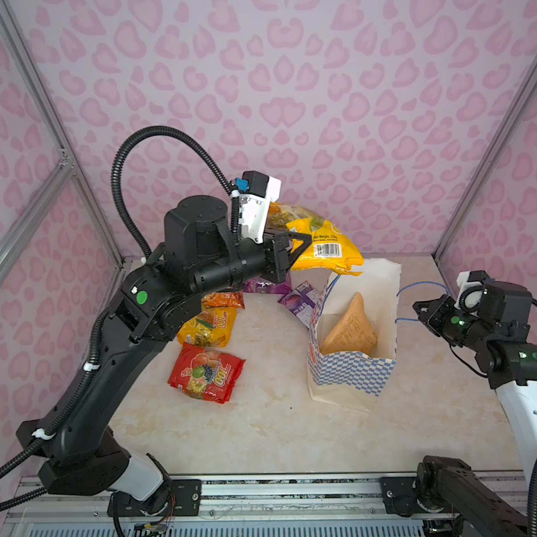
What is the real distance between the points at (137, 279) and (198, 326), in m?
0.593
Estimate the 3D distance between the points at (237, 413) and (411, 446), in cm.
43.8
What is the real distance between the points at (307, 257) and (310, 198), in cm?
62.7
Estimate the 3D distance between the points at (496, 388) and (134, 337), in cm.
51.3
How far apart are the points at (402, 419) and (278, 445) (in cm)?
33.1
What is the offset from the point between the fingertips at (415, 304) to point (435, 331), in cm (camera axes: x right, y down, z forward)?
-0.1, 4.8, -8.7
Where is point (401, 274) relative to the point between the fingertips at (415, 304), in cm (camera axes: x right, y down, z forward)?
0.4, -7.0, 7.9
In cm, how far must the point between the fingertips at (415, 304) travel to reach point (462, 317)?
13.3
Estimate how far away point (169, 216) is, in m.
0.362
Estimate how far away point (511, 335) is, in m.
0.518
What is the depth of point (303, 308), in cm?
104.8
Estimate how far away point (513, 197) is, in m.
0.917
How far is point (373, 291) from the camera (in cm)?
94.2
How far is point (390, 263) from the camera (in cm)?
84.7
